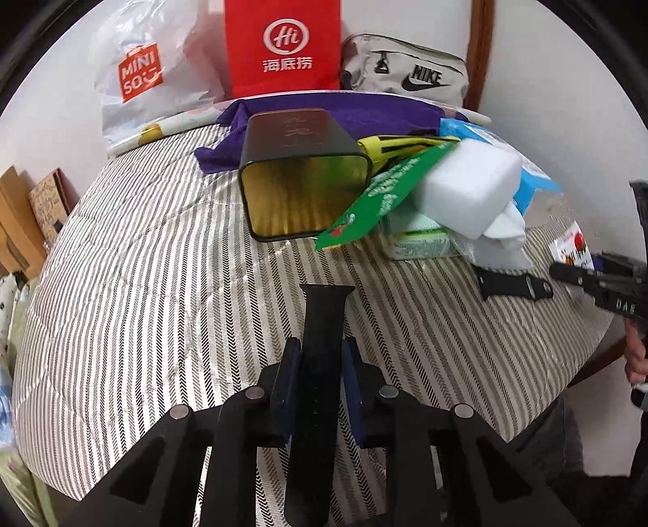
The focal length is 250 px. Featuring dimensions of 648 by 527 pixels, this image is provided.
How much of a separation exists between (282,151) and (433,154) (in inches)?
3.67

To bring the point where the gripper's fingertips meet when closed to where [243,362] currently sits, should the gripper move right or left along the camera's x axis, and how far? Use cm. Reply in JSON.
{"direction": "left", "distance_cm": 4.0}

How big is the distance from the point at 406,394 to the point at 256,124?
20.6 centimetres

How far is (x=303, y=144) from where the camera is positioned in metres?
0.135

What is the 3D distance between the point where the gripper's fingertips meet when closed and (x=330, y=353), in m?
0.011

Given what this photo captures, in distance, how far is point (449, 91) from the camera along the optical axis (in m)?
0.406

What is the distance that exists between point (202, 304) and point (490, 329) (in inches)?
7.33

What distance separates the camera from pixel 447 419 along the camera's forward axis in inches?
2.60

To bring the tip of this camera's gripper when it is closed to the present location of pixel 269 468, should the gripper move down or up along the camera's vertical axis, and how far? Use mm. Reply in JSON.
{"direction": "down", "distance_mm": 52}

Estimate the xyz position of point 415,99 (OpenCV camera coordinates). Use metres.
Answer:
(0.206, -0.394, 0.401)

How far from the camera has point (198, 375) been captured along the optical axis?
11.5 cm

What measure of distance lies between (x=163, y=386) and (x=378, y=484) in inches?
4.79

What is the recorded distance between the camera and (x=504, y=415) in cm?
10.0

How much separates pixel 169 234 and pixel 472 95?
0.920m

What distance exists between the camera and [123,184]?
0.242m

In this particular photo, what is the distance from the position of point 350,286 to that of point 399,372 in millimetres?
58

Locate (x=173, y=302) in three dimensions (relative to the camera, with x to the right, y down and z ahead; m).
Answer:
(-0.095, 0.014, 0.141)

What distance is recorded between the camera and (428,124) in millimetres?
336

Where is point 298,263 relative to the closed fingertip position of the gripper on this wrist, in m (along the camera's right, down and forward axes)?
(-0.014, -0.046, 0.030)

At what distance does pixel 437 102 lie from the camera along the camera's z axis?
1.349 feet

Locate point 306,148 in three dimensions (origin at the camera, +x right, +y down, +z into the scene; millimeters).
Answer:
(-8, -78, 132)

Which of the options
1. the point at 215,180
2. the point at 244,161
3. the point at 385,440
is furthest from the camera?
the point at 215,180

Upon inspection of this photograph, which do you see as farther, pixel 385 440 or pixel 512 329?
pixel 512 329

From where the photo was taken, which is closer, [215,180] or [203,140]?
[215,180]

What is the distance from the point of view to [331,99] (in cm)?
35.4

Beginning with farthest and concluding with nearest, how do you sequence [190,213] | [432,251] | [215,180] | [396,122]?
1. [396,122]
2. [215,180]
3. [190,213]
4. [432,251]

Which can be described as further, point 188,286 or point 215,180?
point 215,180
